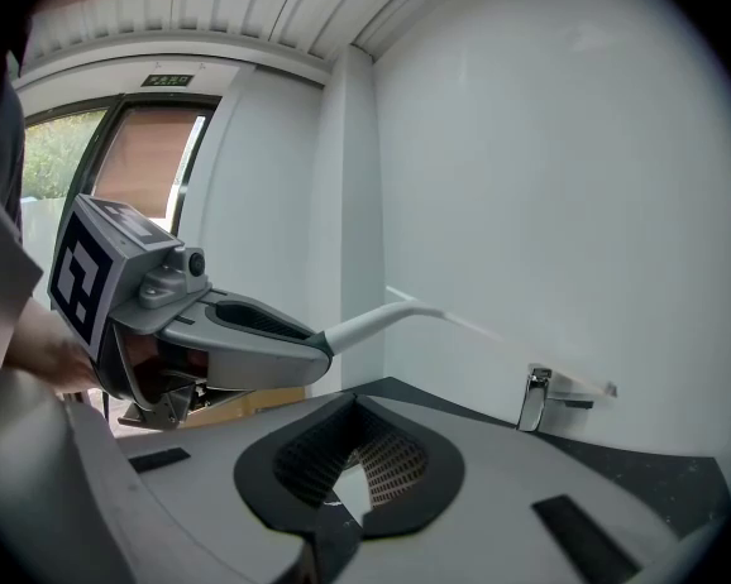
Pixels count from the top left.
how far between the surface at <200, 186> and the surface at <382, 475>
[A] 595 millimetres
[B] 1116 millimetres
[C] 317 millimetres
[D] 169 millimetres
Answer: B
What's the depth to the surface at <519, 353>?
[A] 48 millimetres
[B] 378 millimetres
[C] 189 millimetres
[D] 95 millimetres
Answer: B
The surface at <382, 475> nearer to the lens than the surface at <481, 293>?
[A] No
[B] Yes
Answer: B
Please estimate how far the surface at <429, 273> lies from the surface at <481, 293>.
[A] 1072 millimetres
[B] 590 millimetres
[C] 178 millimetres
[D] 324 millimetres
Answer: C
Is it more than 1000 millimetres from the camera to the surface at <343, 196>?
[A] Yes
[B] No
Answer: B
